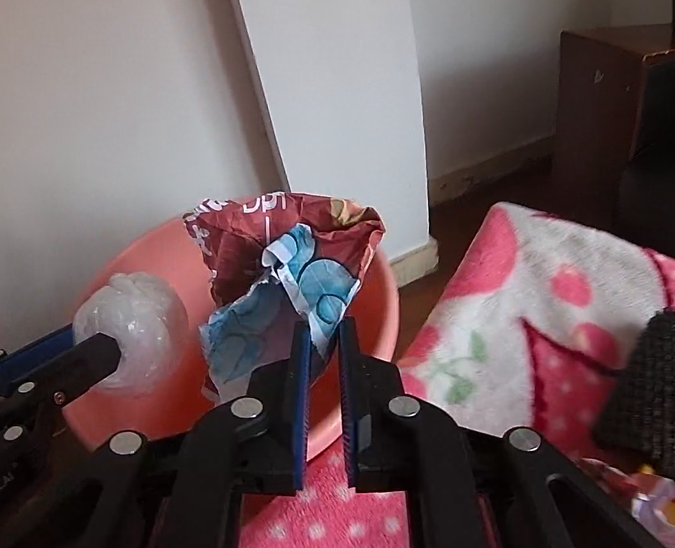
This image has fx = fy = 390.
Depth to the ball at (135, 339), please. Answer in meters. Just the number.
0.16
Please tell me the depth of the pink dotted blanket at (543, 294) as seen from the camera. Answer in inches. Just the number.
9
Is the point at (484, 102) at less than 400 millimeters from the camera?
no
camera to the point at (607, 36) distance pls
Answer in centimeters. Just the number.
49
